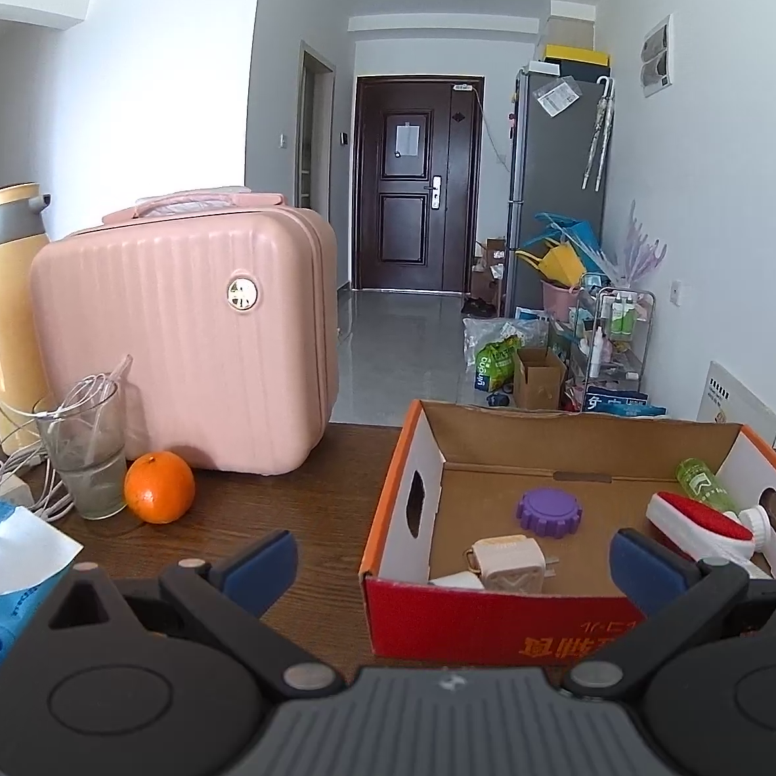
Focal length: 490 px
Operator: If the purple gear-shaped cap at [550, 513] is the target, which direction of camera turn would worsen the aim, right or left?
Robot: Left.
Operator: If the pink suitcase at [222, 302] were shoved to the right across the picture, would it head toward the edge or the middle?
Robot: The middle.
